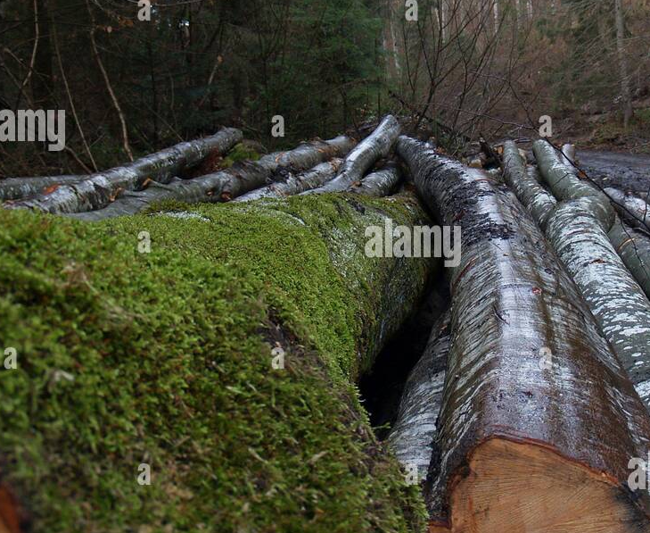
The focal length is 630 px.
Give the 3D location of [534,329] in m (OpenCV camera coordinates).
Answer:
(0.76, 0.23, 2.21)

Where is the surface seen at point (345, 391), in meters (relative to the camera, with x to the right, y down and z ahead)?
(0.07, 0.36, 1.84)

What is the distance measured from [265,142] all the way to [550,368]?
10743 mm

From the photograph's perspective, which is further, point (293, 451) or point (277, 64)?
point (277, 64)

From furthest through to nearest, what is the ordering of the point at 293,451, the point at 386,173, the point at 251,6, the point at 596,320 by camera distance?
the point at 251,6
the point at 386,173
the point at 596,320
the point at 293,451

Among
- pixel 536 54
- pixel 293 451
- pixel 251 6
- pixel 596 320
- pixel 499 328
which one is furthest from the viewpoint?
pixel 536 54

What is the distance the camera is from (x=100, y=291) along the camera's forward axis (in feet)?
4.52

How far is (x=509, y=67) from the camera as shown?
10394 millimetres

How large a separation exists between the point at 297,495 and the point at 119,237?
1023mm

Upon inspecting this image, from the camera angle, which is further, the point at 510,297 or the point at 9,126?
the point at 9,126

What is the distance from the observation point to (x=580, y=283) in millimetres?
3817

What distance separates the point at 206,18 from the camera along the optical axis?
39.5 ft

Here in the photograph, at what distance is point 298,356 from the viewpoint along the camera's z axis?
1.77 meters

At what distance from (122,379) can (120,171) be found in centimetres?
583

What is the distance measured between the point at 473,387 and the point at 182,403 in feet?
3.22

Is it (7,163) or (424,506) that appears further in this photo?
(7,163)

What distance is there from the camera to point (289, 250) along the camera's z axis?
2.85 meters

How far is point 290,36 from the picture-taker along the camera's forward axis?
12284 millimetres

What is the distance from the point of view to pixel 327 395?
1.66 m

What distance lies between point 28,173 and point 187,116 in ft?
11.3

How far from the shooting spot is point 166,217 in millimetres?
2880

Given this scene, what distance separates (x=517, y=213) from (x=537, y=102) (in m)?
18.6

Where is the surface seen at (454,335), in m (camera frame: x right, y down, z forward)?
(0.59, 0.31, 2.82)
